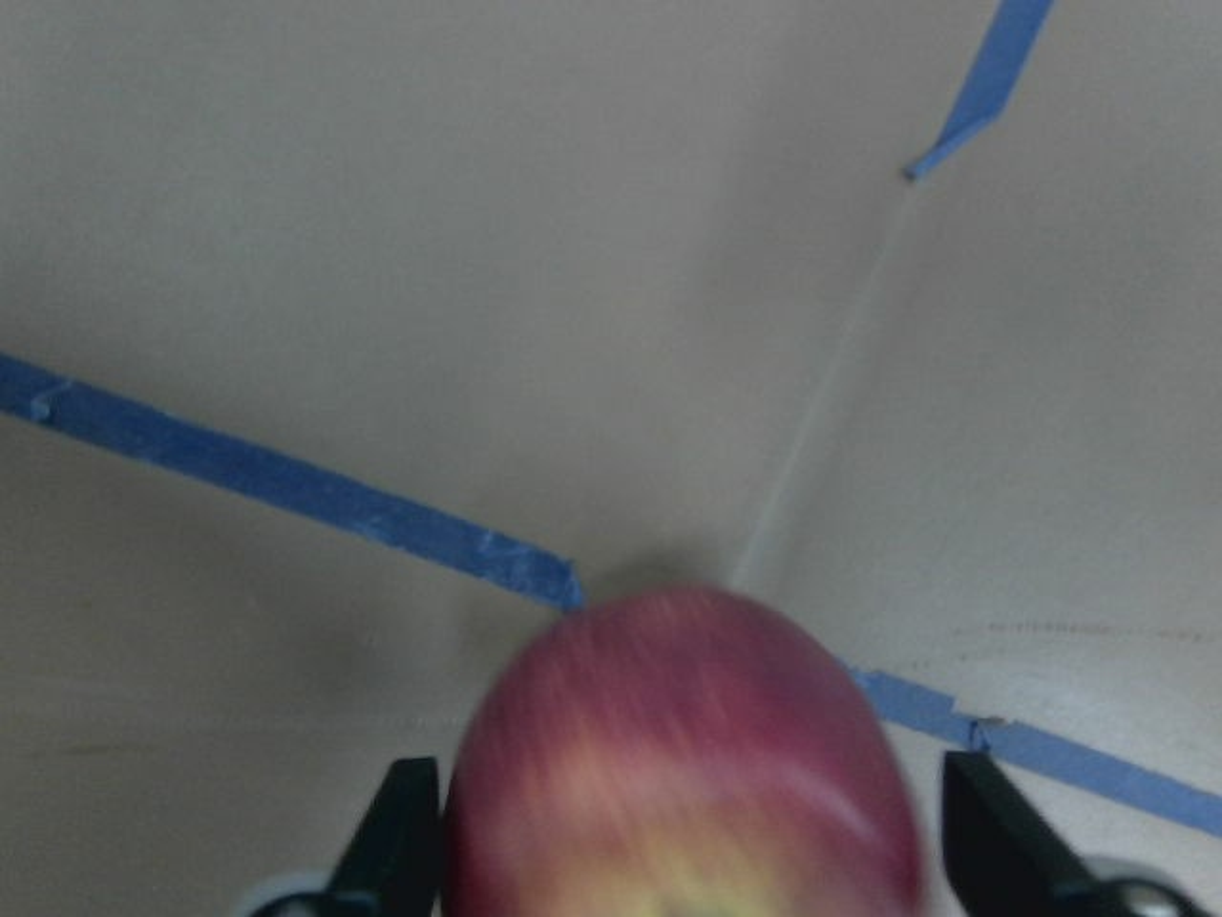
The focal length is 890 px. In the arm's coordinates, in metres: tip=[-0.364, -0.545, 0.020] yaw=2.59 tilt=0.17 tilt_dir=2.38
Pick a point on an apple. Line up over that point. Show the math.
Apple: at (673, 759)
Going straight down, the gripper lands at: (684, 779)
Error right in the picture ≈ -0.009 m
Error up in the picture ≈ 0.021 m
Picture right, in the arm's axes = (cos(yaw), sin(yaw)) = (cos(2.59), sin(2.59)) = (-0.852, 0.524)
Picture up, in the arm's axes = (-sin(yaw), cos(yaw)) = (-0.524, -0.852)
Move = error right × picture right + error up × picture up = -0.009 × (-0.852, 0.524) + 0.021 × (-0.524, -0.852) = (-0.003, -0.023) m
Goal = tip + move = (-0.364, -0.545) + (-0.003, -0.023) = (-0.367, -0.568) m
Distance to move = √((-0.003)² + (-0.023)²) = 0.023 m
Lined up before the move (within 0.02 m)? 0.023 ≥ 0.02, so no
